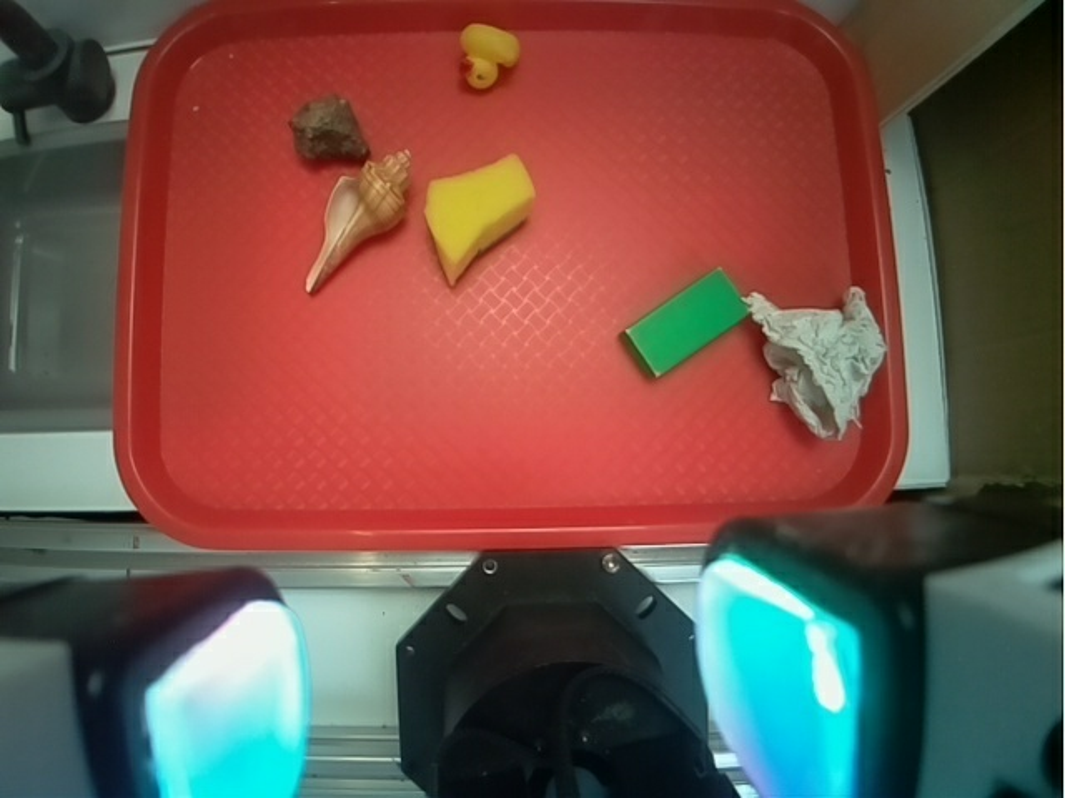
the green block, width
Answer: Close to 31 mm.
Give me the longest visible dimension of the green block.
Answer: That's around 67 mm.
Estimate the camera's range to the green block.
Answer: 292 mm from the camera.
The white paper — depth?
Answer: Around 278 mm.
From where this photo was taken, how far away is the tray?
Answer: The tray sits about 294 mm away.
